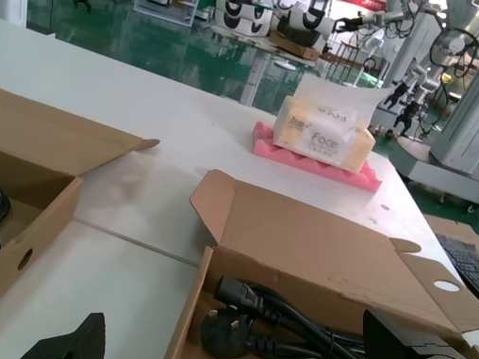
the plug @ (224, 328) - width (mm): 36
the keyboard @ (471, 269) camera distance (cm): 124.6
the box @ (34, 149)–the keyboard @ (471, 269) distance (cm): 140.5
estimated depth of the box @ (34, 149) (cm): 39.1
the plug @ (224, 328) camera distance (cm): 27.2
